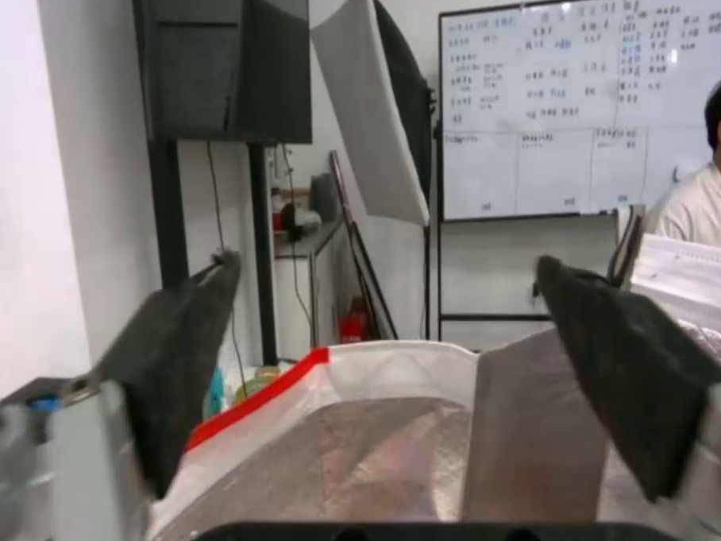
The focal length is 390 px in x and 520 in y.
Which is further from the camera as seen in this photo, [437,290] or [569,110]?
[437,290]

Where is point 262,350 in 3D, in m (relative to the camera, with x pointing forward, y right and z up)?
(1.415, -0.360, -0.221)

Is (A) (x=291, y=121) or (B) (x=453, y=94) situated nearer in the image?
(A) (x=291, y=121)

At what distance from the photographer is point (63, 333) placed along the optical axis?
695 millimetres

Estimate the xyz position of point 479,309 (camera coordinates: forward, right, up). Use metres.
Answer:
(2.863, 0.878, -0.216)

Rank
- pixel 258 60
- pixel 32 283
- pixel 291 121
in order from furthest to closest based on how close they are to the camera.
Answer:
pixel 291 121 → pixel 258 60 → pixel 32 283

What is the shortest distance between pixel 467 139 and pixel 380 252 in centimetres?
84.2

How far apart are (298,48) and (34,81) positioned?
83.8cm

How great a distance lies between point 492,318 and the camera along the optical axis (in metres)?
2.85

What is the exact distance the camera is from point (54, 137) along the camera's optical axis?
2.063 ft

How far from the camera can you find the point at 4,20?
599 mm

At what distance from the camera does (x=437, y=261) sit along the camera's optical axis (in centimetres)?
271.2

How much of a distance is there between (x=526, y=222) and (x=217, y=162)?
2217 mm

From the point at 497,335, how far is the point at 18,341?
8.899 feet

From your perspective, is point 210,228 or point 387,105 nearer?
point 210,228

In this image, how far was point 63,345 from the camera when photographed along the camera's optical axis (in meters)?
0.70

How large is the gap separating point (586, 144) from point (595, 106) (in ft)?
0.56

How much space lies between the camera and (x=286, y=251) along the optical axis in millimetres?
1830

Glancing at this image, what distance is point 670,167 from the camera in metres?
2.35

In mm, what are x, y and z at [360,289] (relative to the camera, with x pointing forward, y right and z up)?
(2978, -3, -110)

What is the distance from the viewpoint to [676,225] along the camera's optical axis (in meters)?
1.46

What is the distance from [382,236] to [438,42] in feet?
3.37

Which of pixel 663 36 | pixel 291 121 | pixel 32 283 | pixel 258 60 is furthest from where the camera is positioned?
pixel 663 36
